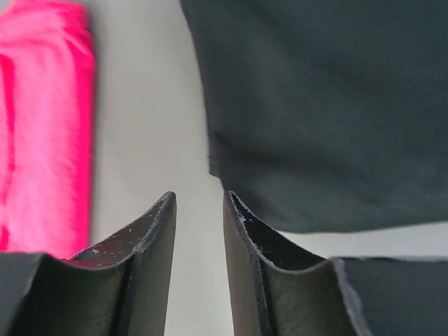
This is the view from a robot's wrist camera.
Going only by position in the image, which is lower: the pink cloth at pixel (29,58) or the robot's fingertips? The robot's fingertips.
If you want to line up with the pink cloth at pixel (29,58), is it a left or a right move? Left.
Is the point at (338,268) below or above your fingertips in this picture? Below.
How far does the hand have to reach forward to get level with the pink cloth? About 9.8 cm.
